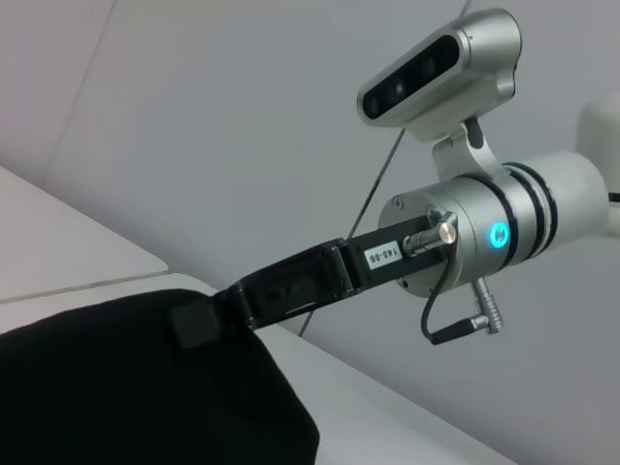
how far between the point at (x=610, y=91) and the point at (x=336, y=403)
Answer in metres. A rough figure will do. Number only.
0.43
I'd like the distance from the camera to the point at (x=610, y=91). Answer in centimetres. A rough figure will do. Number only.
80
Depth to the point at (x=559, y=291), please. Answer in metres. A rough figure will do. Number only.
0.82
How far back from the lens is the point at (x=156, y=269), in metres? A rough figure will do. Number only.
0.85
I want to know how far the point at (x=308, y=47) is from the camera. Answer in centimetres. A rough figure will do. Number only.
88
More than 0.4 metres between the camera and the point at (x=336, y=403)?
Yes
